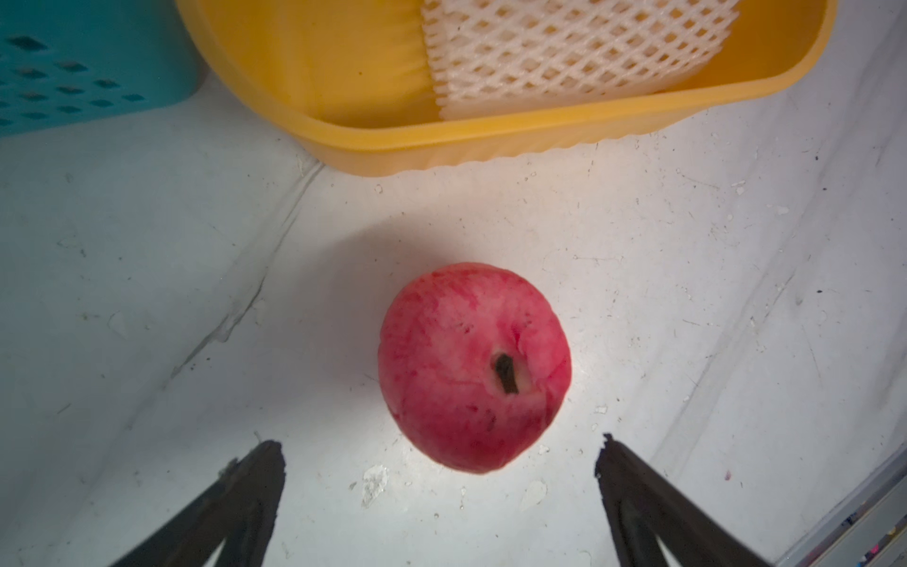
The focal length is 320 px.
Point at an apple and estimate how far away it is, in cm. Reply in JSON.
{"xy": [474, 351], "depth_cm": 10.0}
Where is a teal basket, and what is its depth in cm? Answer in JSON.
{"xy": [92, 57], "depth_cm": 9.4}
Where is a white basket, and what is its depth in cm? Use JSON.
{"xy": [517, 55], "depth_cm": 12.8}
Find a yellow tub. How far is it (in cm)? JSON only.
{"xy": [326, 64], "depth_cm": 15.0}
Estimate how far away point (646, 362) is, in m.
0.185
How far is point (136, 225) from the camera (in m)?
0.137
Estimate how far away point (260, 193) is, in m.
0.147
